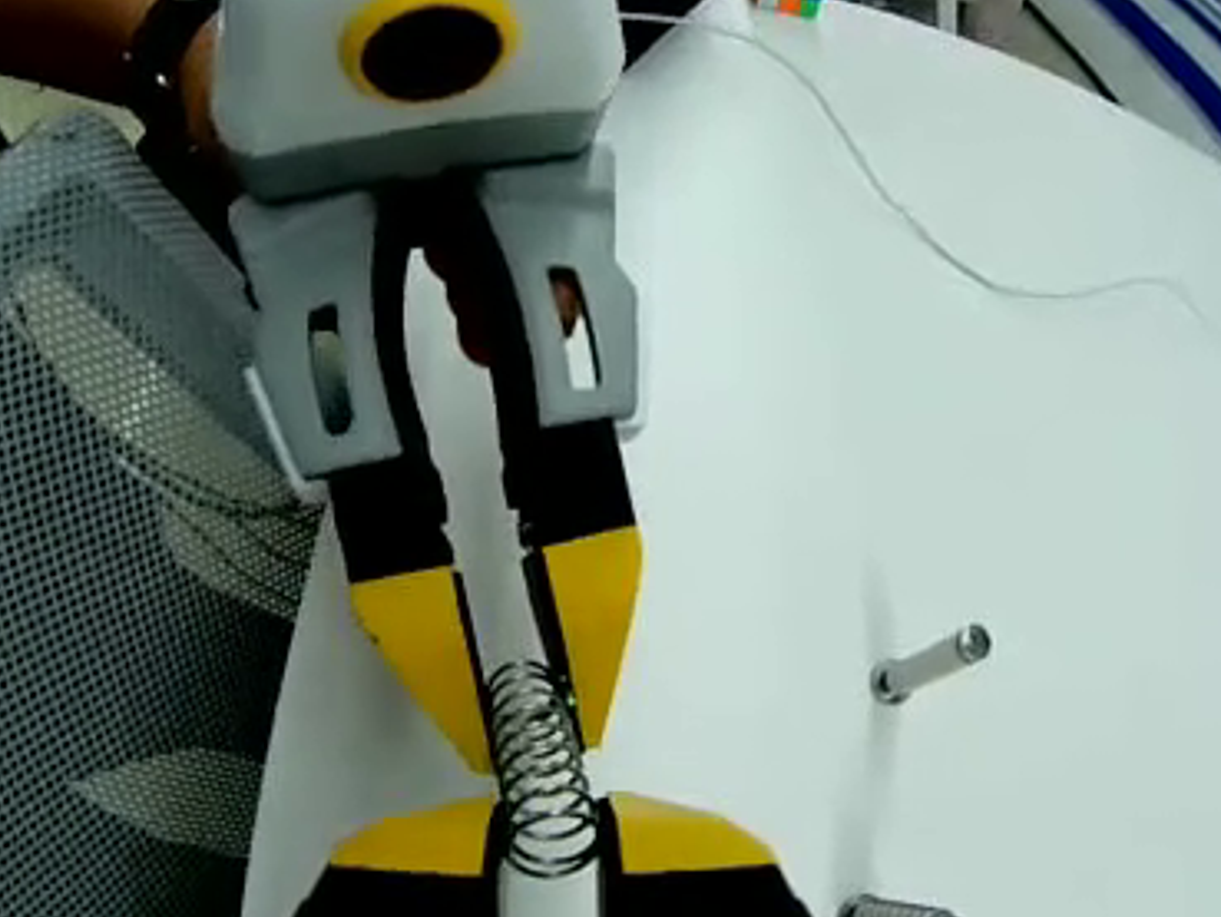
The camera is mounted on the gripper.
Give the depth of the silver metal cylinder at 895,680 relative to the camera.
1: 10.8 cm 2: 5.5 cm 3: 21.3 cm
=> 3
